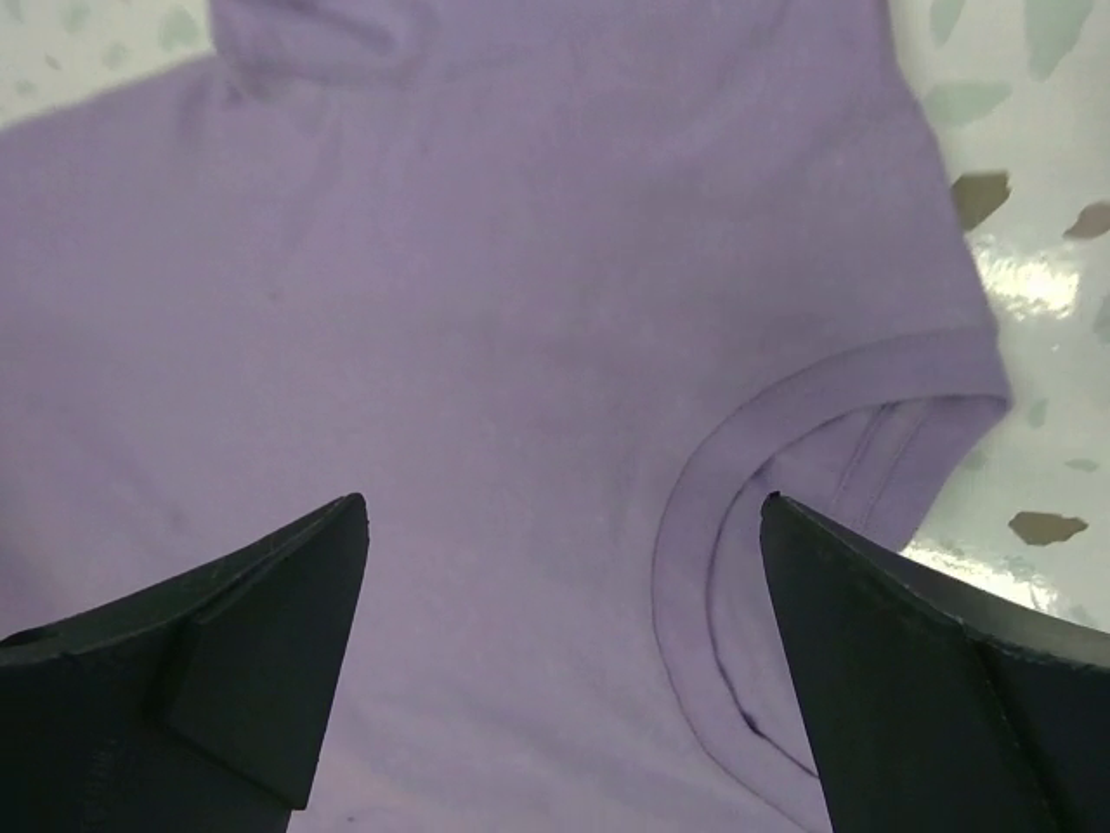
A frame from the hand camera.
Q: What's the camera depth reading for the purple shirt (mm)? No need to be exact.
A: Roughly 246 millimetres
